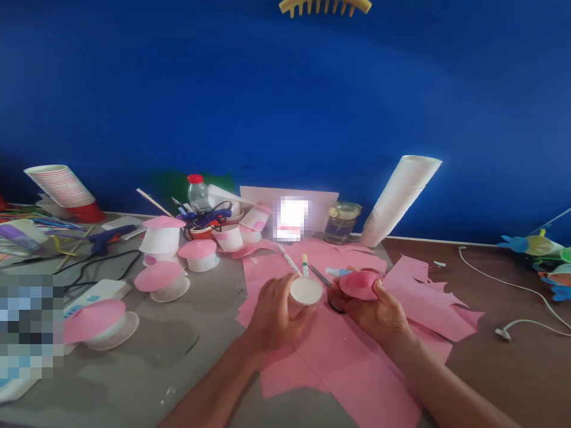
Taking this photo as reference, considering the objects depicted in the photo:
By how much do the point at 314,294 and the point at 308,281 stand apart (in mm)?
26

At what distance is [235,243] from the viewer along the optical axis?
47.6 centimetres

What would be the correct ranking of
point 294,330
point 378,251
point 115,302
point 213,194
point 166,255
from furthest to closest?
1. point 378,251
2. point 213,194
3. point 166,255
4. point 115,302
5. point 294,330

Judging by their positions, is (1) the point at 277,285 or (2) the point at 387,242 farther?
(2) the point at 387,242

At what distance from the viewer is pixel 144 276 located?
1.135ft

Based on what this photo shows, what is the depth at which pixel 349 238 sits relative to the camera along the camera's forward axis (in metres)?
0.560

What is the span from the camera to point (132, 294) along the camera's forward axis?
38.2 cm

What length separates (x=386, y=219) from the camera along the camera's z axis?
1.455 ft

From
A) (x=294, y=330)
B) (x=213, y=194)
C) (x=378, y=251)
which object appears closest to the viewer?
(x=294, y=330)

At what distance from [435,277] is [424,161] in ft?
1.177

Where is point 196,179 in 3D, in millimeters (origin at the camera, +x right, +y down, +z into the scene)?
(-208, -110, 450)

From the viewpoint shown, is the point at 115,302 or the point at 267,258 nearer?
the point at 115,302

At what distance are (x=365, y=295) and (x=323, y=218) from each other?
0.862 ft

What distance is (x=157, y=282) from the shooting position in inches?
13.46

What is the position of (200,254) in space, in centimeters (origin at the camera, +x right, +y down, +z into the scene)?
(-18.2, 11.7, 41.0)

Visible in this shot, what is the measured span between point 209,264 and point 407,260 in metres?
0.497

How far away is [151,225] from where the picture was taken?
1.203ft

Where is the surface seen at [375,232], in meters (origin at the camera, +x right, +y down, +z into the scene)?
(0.230, 0.063, 0.480)

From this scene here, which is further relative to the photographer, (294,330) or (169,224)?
(169,224)

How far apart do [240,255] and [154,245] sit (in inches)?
7.26

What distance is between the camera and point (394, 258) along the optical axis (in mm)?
497

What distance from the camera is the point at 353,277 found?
1.059 feet

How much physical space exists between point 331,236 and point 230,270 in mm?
286
